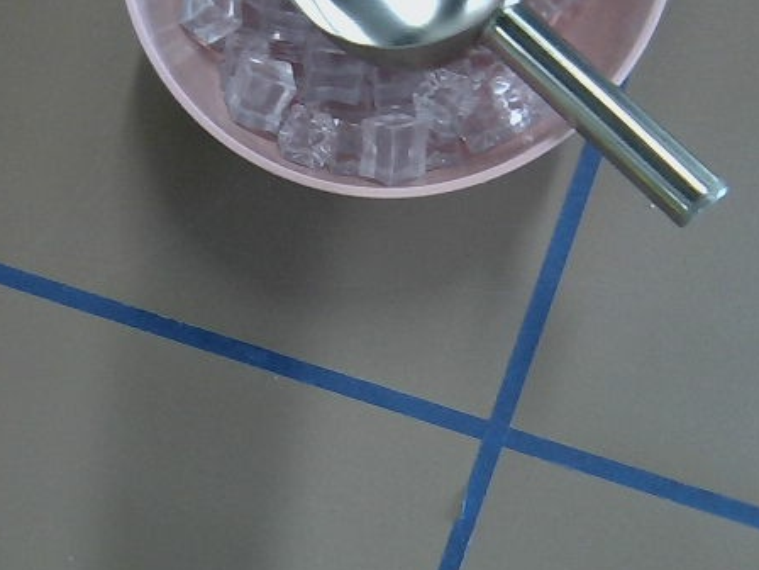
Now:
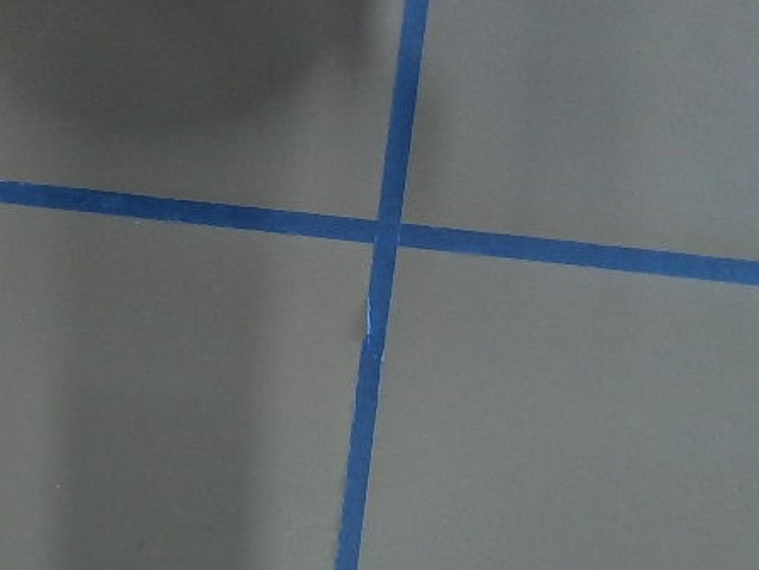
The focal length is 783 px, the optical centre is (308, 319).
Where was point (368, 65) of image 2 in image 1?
[508, 284]
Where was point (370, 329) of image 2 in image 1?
[463, 515]
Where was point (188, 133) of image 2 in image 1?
[337, 309]
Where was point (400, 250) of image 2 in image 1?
[504, 450]
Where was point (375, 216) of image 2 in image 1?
[487, 416]
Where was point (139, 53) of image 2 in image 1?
[308, 231]
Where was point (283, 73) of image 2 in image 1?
[432, 276]
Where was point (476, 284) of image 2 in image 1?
[565, 494]
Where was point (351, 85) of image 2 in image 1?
[490, 299]
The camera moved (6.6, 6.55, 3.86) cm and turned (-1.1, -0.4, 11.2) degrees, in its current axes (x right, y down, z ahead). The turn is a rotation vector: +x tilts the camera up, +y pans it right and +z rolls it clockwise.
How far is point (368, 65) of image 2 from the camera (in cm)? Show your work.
In image 1: (508, 284)
Lens distortion: small
With the camera's turn undone = (508, 284) rotated by (1.1, 0.4, -11.2) degrees = (502, 230)
Shift in y = 230 - 65 = 165 px
Pixels from centre = 230 - 319 = -89 px
Depth = (focal length * move down - pixels from centre * move ahead) / shift = (783 * 6.55 - (-89) * 3.86) / 165 = (5128.65 - (-343.54)) / 165 = 5472.19 / 165 = 33.2 cm
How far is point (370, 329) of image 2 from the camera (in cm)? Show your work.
In image 1: (463, 515)
Lens distortion: small
With the camera's turn undone = (463, 515) rotated by (1.1, 0.4, -11.2) degrees = (502, 465)
Shift in y = 465 - 329 = 136 px
Pixels from centre = 465 - 319 = 146 px
Depth = (focal length * move down - pixels from centre * move ahead) / shift = (783 * 6.55 - 146 * 3.86) / 136 = (5128.65 - 563.56) / 136 = 4565.09 / 136 = 33.6 cm
